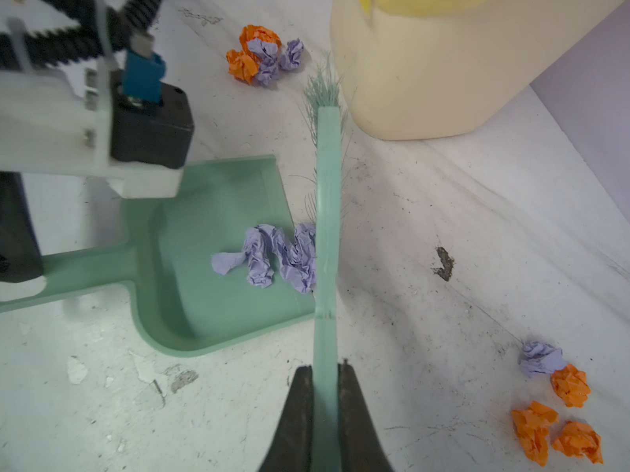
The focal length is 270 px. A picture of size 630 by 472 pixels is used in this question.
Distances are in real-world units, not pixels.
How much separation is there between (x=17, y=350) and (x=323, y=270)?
23.4 centimetres

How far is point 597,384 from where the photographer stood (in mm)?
254

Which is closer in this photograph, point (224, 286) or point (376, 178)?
point (224, 286)

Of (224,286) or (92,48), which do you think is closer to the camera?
(92,48)

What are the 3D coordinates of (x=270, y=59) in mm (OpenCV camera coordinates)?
(-47, -173, 275)

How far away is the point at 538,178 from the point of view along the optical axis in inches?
12.67

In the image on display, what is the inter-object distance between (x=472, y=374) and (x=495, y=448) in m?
0.053

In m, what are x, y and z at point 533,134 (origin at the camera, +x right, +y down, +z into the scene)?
(0.292, -0.127, 0.344)

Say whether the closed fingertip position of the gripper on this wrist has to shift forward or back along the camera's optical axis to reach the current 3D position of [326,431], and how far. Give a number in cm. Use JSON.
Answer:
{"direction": "back", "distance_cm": 2.0}

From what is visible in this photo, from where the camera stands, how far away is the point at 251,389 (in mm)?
204

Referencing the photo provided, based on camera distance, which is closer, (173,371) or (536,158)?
(173,371)

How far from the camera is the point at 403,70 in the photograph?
8.27 inches

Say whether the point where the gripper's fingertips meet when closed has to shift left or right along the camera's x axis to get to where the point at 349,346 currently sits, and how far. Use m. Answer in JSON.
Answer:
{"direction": "right", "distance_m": 0.028}

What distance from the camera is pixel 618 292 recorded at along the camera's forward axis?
0.291 m

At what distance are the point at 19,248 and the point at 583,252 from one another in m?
0.492

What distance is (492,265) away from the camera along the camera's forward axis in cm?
27.3

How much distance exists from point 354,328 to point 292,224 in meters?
0.102

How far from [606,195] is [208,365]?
497 millimetres

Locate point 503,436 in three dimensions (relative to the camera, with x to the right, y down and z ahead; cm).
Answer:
(15.9, 15.9, 22.6)

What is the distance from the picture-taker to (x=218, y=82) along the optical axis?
281mm

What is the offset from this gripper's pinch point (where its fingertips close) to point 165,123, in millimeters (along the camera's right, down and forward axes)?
(-65, -93, 19)

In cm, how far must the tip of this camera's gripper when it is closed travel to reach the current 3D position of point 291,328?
12.9

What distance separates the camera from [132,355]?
0.647 ft

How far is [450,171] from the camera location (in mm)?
301

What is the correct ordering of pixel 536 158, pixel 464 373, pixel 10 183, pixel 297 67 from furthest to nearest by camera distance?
pixel 536 158 → pixel 297 67 → pixel 464 373 → pixel 10 183

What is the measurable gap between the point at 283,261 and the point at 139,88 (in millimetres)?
154

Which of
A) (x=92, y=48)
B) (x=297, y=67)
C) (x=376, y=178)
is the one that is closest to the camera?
(x=92, y=48)
